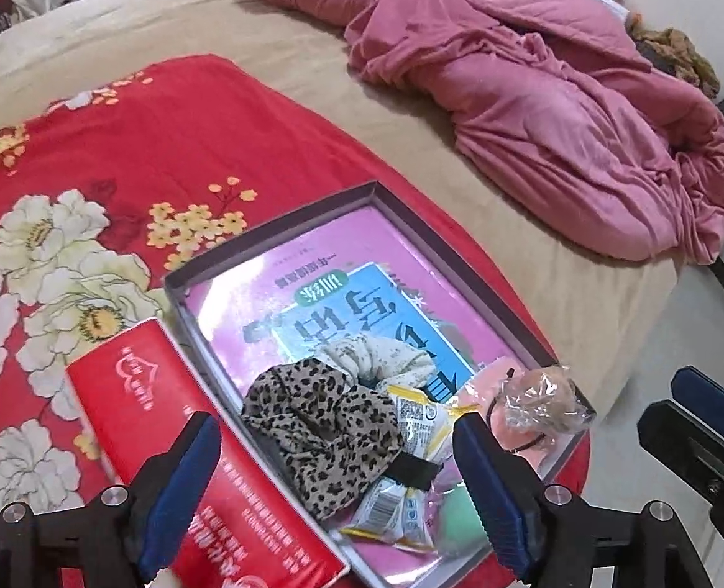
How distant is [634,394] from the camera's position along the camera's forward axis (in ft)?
3.029

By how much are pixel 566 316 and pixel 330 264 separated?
0.848 feet

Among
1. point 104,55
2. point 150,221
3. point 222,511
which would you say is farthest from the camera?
point 104,55

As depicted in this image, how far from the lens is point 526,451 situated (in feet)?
0.834

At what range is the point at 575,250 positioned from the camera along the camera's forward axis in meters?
0.444

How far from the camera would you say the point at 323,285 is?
32.7 centimetres

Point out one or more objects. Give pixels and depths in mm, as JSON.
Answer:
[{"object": "leopard scrunchie", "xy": [329, 438], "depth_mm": 240}, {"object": "red floral blanket", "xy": [37, 214], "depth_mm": 308}, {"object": "quilt", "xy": [534, 77], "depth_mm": 409}, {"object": "shallow grey box", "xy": [286, 230], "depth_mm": 338}, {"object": "bed", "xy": [286, 46], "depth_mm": 625}, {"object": "book", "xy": [348, 307], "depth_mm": 320}]

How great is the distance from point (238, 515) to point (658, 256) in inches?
27.16

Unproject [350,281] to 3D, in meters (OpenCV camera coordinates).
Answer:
(-0.010, -0.011, 0.334)

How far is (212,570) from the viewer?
0.132 metres

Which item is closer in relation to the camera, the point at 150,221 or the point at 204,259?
the point at 204,259

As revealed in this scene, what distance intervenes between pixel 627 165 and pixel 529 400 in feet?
1.459

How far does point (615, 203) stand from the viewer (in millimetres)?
411

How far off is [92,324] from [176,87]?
0.390 meters

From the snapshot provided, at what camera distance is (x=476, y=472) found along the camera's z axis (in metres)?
0.093

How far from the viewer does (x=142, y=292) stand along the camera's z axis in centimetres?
29.4

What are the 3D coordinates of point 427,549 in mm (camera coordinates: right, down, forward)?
(45, 165, 207)

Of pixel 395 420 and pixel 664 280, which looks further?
pixel 664 280
